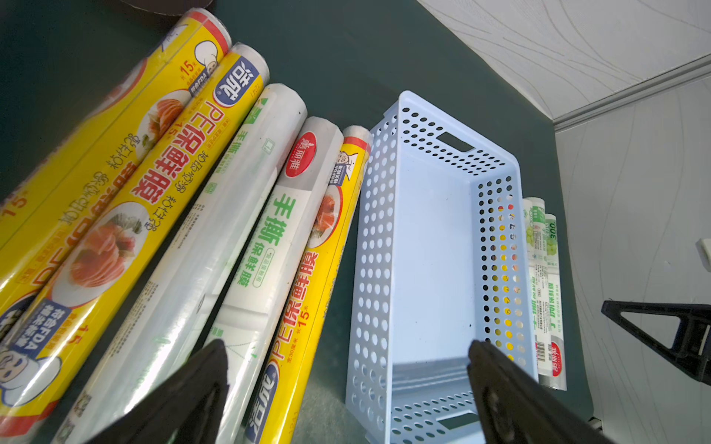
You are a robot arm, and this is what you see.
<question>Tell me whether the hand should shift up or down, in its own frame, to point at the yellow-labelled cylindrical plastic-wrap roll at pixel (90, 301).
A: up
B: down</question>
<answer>B</answer>
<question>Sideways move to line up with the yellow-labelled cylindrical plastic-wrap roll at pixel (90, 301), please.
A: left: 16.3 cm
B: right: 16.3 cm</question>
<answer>A</answer>
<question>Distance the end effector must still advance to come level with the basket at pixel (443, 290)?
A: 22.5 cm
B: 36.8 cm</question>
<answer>A</answer>
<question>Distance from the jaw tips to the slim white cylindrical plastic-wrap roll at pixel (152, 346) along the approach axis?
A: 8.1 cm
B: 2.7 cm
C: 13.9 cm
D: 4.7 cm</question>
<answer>D</answer>
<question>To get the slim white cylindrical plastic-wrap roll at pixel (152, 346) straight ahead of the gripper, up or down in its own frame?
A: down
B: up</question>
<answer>A</answer>
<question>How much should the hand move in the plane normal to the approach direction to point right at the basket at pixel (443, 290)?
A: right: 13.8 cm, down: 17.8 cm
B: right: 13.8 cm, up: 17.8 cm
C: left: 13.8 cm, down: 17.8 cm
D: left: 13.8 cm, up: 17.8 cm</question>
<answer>A</answer>
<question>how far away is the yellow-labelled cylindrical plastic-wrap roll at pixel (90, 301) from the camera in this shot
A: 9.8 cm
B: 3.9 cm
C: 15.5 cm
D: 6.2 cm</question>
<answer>C</answer>
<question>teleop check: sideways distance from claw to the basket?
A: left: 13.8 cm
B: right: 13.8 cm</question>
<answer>B</answer>
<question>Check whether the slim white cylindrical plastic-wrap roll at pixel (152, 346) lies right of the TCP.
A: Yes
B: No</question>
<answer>B</answer>
